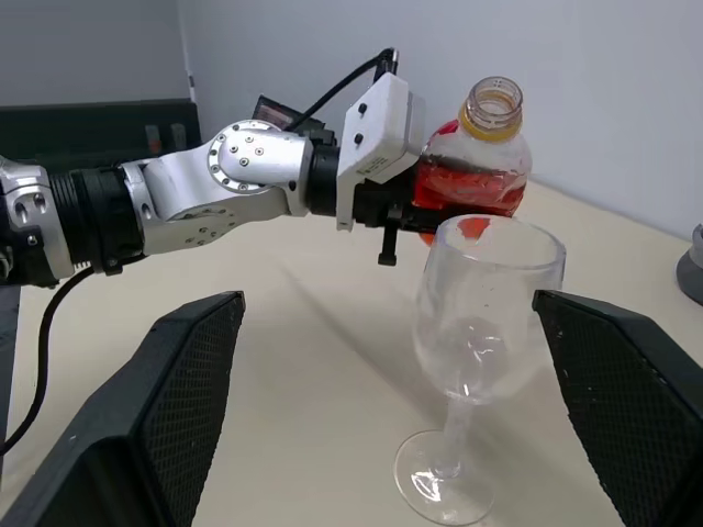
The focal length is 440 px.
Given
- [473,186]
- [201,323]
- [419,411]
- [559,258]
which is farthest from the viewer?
[419,411]

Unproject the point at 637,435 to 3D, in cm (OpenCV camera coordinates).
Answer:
(4.6, 2.8, 6.7)

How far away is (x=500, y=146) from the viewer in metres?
0.241

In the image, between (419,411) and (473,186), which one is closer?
(473,186)

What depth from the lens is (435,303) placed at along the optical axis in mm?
209

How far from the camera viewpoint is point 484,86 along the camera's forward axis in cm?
22.9

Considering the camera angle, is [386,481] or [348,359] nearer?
[386,481]

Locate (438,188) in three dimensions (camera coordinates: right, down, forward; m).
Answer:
(0.057, -0.043, 0.261)

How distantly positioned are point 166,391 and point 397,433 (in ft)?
0.921

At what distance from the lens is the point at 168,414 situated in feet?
0.206

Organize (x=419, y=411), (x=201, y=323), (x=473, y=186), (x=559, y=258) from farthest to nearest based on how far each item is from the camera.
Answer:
(x=419, y=411)
(x=473, y=186)
(x=559, y=258)
(x=201, y=323)

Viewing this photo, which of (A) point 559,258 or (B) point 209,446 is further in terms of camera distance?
(A) point 559,258

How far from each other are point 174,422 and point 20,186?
23.3 cm

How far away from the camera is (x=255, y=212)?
0.291 meters

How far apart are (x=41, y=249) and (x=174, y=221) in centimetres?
7.1

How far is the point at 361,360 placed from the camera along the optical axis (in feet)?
1.239

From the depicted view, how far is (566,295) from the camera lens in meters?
0.094

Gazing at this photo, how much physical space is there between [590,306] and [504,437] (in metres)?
0.267

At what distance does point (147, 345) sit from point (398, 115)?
7.43 inches

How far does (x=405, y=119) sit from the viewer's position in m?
0.227

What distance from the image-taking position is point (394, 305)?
44.7 cm

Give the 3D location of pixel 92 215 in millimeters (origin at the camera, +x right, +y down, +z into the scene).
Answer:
(-146, -26, 250)
